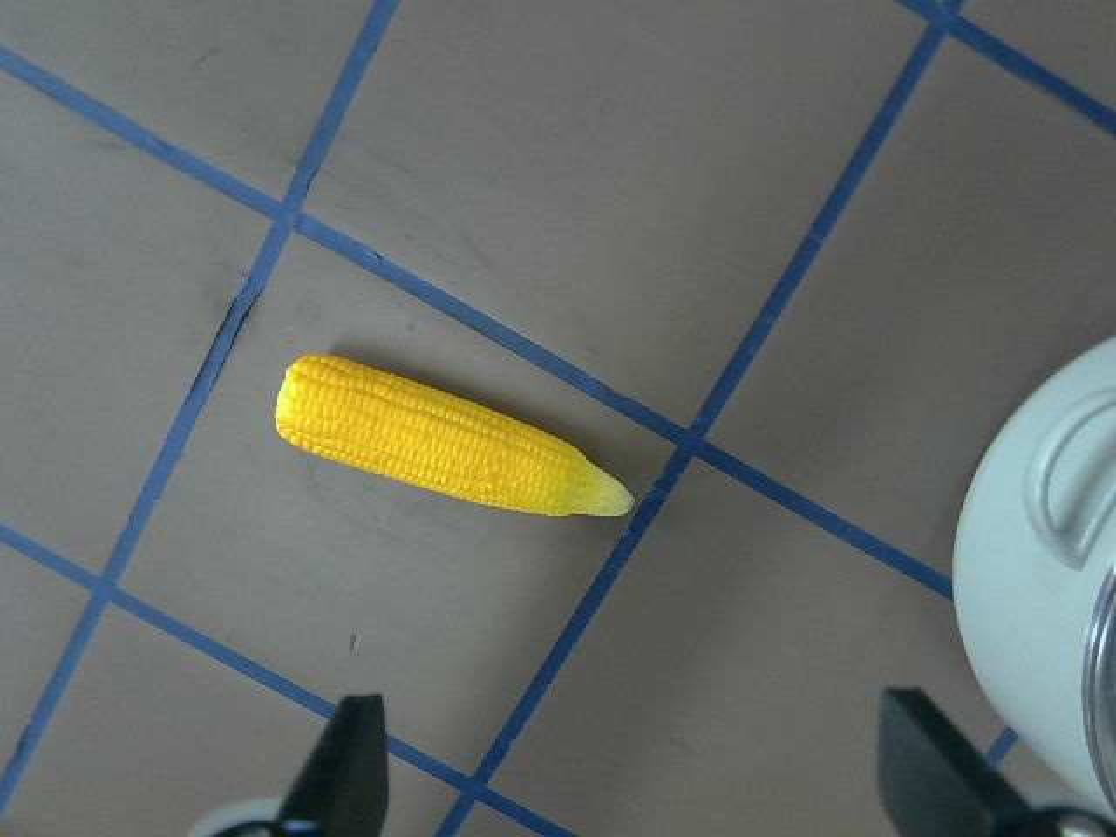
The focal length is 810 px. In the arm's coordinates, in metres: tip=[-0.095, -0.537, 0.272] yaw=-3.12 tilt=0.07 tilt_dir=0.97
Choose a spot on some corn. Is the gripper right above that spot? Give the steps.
Corn: at (370, 419)
Going straight down, the gripper lands at: (607, 445)
Offset right in the image ≈ -0.114 m
Offset up in the image ≈ 0.021 m
Image right, in the arm's axes = (cos(yaw), sin(yaw)) = (cos(-3.12), sin(-3.12)) = (-1.000, -0.022)
Image up, in the arm's axes = (-sin(yaw), cos(yaw)) = (0.022, -1.000)
Move = offset right * image right + offset up * image up = -0.114 * (-1.000, -0.022) + 0.021 * (0.022, -1.000) = (0.114, -0.018) m
New position = tip + move = (-0.095, -0.537) + (0.114, -0.018) = (0.019, -0.555) m
Length of the move = sqrt(0.114^2 + (-0.018)^2) = 0.115 m
Lined up (within 0.02 m)? 0.115 >= 0.02, so no
